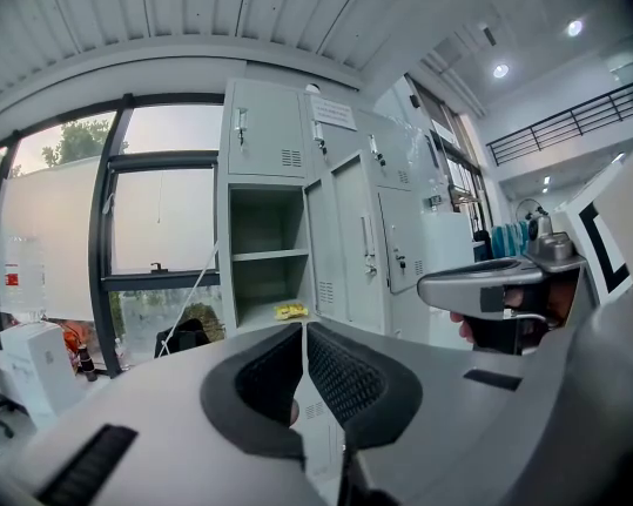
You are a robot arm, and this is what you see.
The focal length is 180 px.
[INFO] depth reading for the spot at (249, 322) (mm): 513
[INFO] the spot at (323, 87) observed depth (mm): 1240
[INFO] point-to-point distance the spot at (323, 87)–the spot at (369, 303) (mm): 1837
